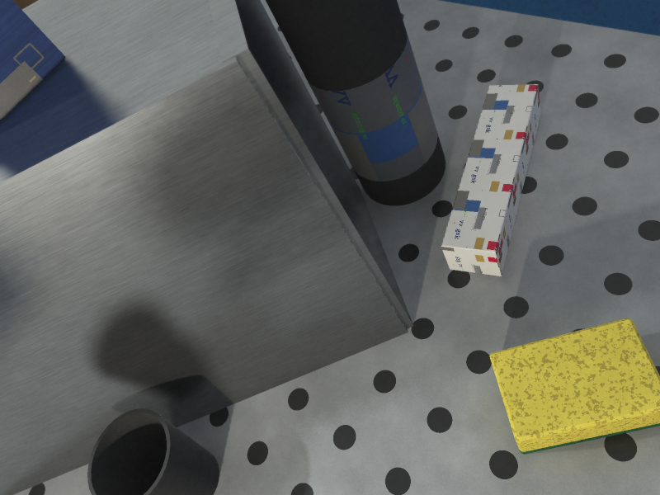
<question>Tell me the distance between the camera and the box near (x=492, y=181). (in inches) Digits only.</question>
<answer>18.5</answer>
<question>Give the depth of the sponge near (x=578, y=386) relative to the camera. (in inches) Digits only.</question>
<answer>14.3</answer>
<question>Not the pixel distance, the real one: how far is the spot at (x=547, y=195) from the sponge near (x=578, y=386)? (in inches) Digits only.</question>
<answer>7.5</answer>
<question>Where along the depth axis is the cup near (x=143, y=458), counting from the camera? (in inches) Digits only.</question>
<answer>17.9</answer>
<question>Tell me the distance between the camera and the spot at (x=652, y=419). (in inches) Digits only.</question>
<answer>13.9</answer>
